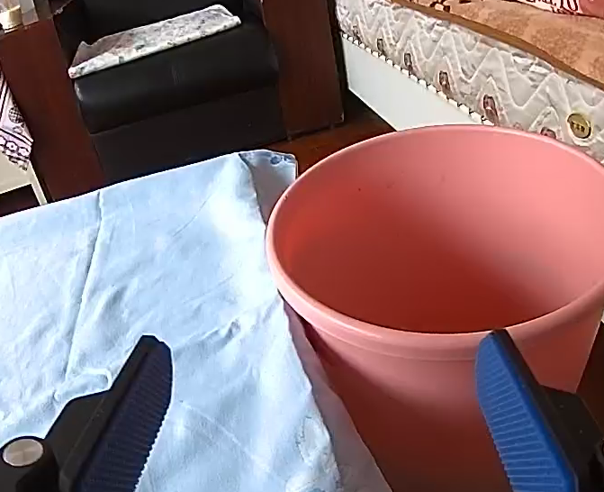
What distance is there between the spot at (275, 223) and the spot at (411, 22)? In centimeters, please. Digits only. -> 87.9
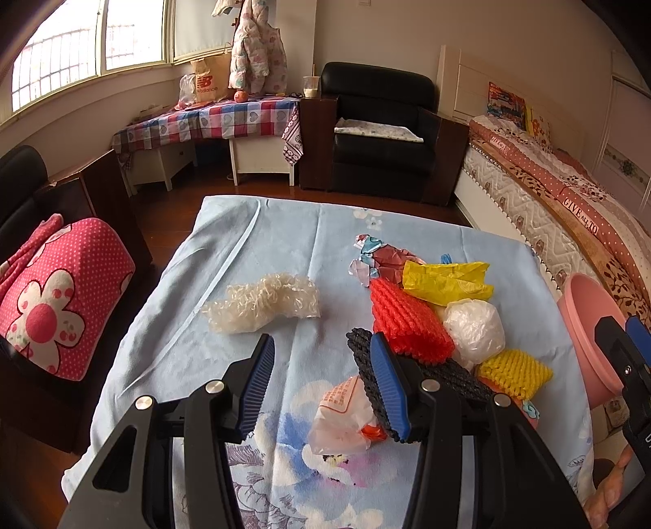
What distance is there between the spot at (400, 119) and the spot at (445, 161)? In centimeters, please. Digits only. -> 49.4
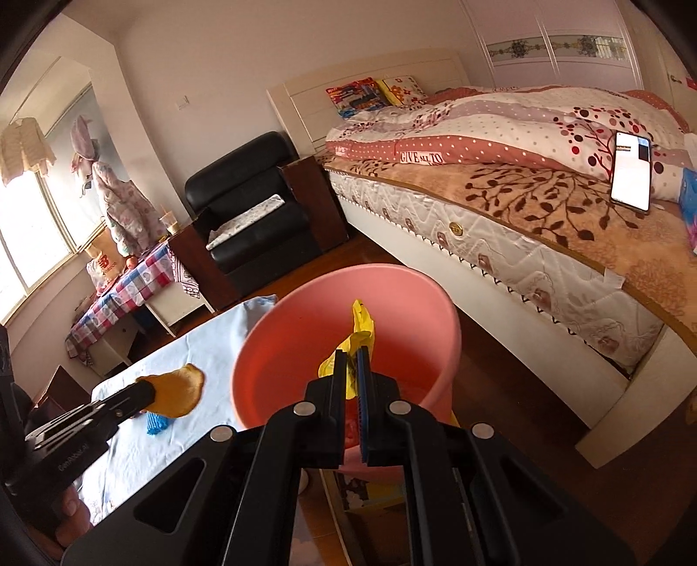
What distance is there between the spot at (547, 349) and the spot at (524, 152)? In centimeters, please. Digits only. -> 38.0
